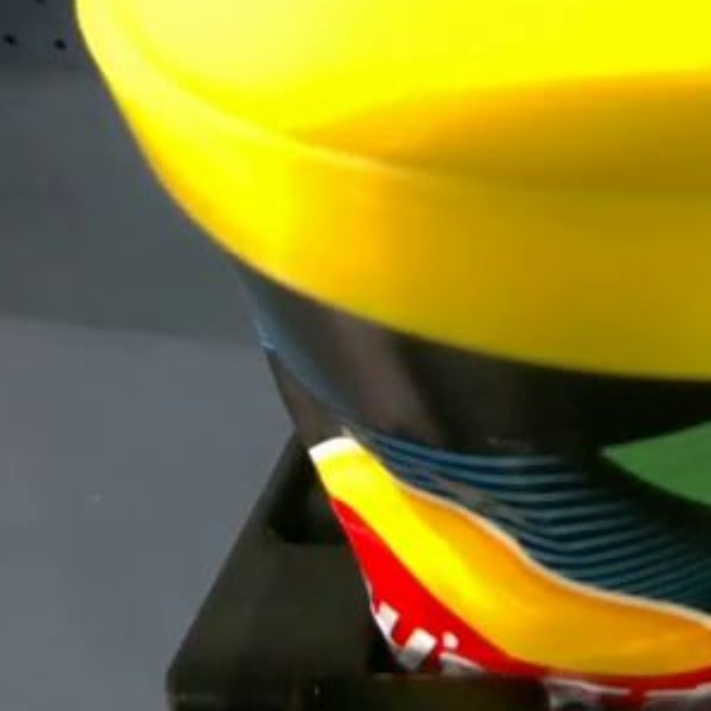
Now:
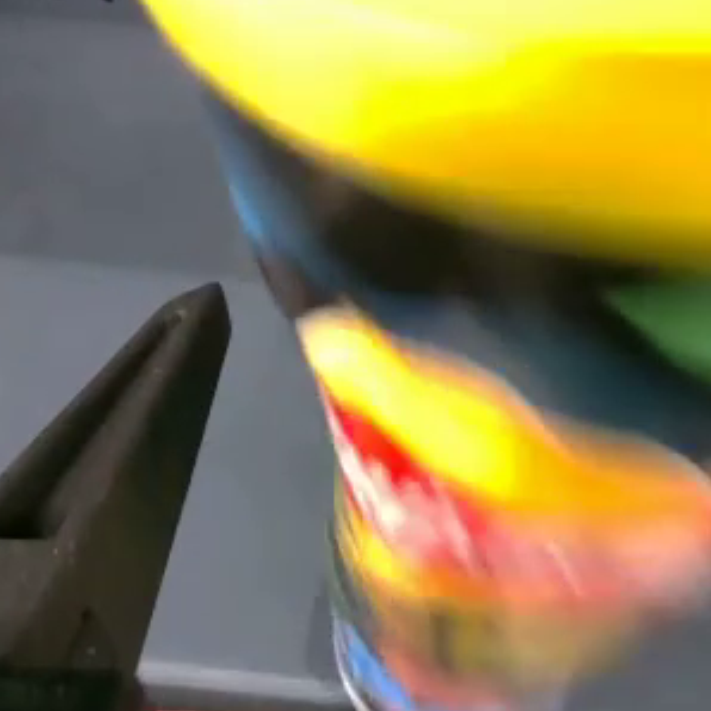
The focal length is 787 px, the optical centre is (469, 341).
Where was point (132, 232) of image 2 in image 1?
[185, 304]
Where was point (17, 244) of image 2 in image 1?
[71, 317]
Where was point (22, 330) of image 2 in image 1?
[76, 409]
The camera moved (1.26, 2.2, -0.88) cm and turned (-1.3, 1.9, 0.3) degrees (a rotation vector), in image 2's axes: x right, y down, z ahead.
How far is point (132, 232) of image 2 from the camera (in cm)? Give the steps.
In image 1: (185, 304)
Lens distortion: small
With the camera's turn undone = (185, 304) rotated by (1.3, -1.9, -0.3) degrees = (154, 287)
Shift in y = 287 - 232 = 55 px
Pixels from centre = 287 - 341 = -54 px
Depth = (focal length * move down - pixels from centre * move ahead) / shift = (787 * 2.2 - (-54) * (-0.88)) / 55 = (1731.4 - 47.52) / 55 = 1683.88 / 55 = 30.6 cm
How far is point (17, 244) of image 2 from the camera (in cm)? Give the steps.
In image 1: (71, 317)
Lens distortion: small
With the camera's turn undone = (71, 317) rotated by (1.3, -1.9, -0.3) degrees = (37, 301)
Shift in y = 301 - 244 = 57 px
Pixels from centre = 301 - 341 = -40 px
Depth = (focal length * move down - pixels from centre * move ahead) / shift = (787 * 2.2 - (-40) * (-0.88)) / 57 = (1731.4 - 35.2) / 57 = 1696.2 / 57 = 29.8 cm
